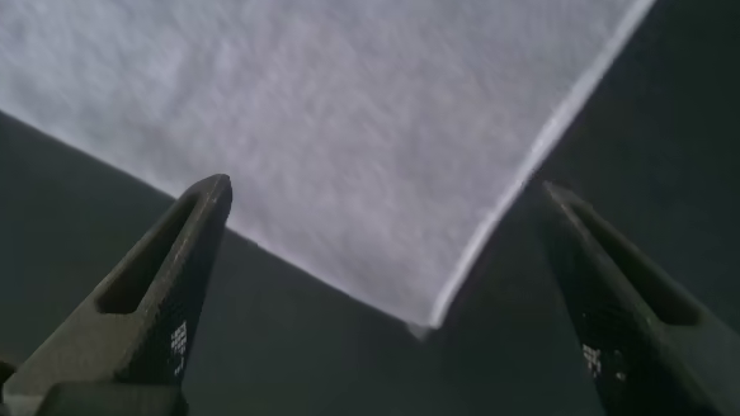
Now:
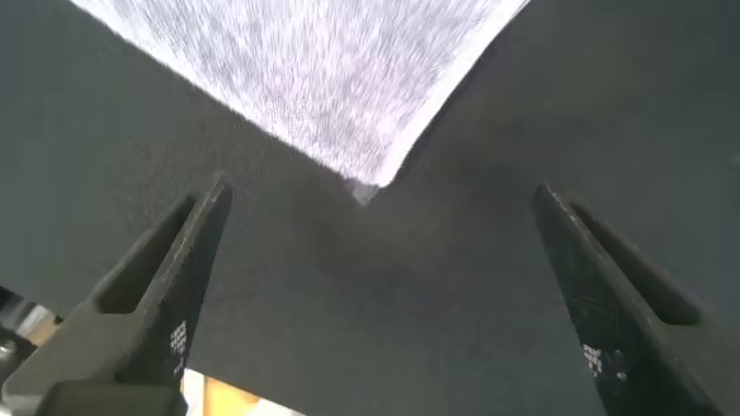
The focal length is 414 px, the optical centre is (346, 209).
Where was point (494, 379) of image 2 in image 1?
out of view
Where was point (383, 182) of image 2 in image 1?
[436, 324]
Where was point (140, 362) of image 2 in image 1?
on the gripper
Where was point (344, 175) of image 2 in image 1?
[406, 321]
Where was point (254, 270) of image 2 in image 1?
[342, 397]
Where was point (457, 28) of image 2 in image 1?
[470, 224]
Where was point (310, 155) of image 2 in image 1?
[382, 309]
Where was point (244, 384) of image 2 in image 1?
out of view
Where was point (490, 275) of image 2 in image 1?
[523, 386]
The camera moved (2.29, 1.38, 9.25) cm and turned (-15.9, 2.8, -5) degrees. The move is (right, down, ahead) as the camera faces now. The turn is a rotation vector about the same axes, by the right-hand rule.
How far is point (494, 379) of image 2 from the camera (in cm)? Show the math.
Match in image 1: out of view, so can't triangulate
Depth by eye ~ 25.4 cm
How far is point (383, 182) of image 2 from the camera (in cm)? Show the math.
Match in image 1: (436, 324)
Lens distortion: small
With the camera's turn undone = (436, 324) rotated by (15.9, -2.8, 5) degrees = (407, 212)
Parallax in y = 212 - 182 = 30 px
Pixels from centre = 212 - 209 = 3 px
Depth = (focal length * move down - pixels from centre * move ahead) / parallax = (414 * 1.38 - 3 * 9.25) / 30 = (571.32 - 27.75) / 30 = 543.57 / 30 = 18.1 cm
